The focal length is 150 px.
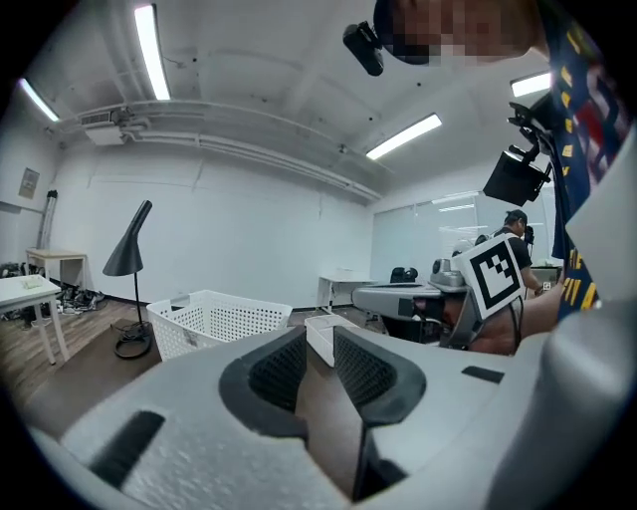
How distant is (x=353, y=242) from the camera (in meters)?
3.550

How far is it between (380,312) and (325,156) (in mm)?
3509

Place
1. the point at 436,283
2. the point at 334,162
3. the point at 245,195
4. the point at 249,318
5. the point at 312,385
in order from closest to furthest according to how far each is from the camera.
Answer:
the point at 436,283, the point at 312,385, the point at 249,318, the point at 245,195, the point at 334,162

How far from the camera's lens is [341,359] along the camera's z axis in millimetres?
94

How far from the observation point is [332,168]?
3.024 m

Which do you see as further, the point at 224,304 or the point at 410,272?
the point at 410,272

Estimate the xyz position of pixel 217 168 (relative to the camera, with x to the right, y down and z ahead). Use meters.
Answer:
(-1.851, -1.576, 2.240)

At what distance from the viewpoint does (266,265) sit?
2.681 metres

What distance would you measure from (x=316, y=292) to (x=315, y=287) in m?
0.112

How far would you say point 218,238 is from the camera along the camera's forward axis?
230.0 cm

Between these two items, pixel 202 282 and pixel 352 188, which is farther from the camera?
pixel 352 188

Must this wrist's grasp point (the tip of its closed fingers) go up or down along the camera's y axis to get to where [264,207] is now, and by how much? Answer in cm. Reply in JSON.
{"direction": "up", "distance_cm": 93.0}

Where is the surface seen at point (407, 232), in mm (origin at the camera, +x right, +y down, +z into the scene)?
(1802, -438, 2752)

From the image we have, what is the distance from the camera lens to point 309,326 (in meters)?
0.626

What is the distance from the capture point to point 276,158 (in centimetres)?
224.4

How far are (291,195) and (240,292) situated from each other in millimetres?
2096

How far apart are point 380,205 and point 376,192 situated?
0.352 meters

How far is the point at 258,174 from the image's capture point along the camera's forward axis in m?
2.600

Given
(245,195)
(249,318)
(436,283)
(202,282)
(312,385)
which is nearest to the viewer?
(436,283)

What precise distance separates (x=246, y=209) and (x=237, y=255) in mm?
843

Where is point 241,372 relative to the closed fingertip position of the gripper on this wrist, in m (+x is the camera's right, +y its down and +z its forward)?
(-0.041, -0.002, -0.059)

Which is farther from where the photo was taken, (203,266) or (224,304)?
(203,266)

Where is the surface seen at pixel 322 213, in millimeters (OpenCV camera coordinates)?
(105, -890, 3214)

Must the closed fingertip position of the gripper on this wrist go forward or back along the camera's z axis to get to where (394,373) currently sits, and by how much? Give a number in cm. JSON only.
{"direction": "back", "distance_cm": 6.3}

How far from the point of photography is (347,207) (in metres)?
3.514

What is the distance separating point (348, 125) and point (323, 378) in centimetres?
359.6

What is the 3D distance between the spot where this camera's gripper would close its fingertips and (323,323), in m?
0.607
